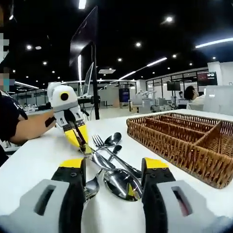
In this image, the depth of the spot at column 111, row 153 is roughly 0.23 m.
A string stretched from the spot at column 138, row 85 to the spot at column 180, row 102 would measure 2.56 m.
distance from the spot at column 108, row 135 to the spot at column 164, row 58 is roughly 4.98 m
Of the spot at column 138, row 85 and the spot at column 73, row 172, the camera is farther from the spot at column 138, row 85.
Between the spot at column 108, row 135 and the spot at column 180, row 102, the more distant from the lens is the spot at column 180, row 102.
